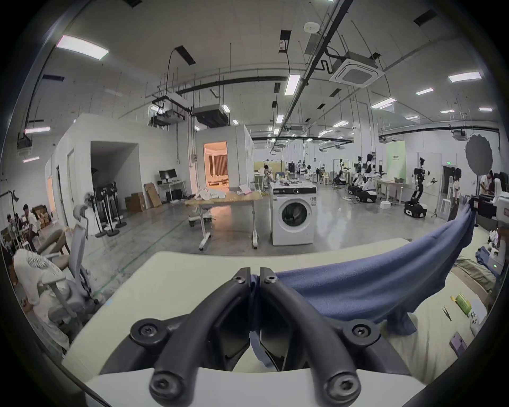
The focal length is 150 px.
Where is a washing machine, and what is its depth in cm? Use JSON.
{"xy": [294, 202], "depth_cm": 195.3}
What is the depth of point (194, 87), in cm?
332.7
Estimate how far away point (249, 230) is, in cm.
266.1
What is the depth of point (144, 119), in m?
5.148
